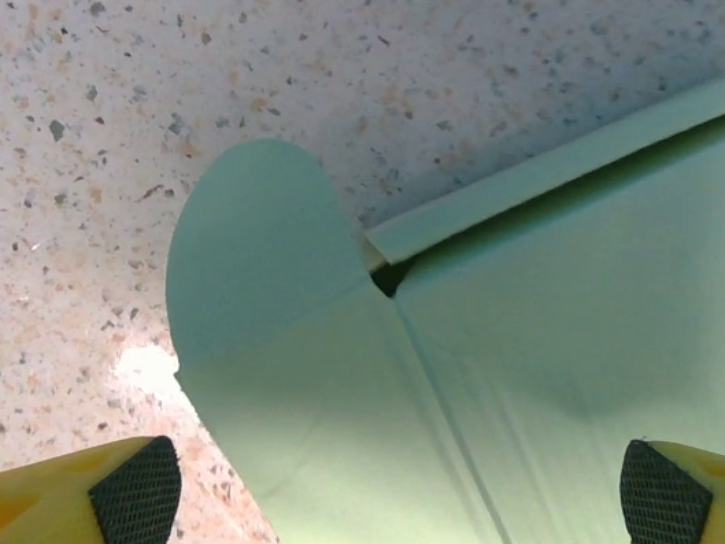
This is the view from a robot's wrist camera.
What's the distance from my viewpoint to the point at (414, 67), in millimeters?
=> about 126 mm
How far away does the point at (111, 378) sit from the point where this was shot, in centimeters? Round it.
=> about 14 cm
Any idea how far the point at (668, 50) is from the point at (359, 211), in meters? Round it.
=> about 0.09 m
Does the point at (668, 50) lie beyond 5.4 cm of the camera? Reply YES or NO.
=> YES
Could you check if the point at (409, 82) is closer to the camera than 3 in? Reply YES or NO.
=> NO
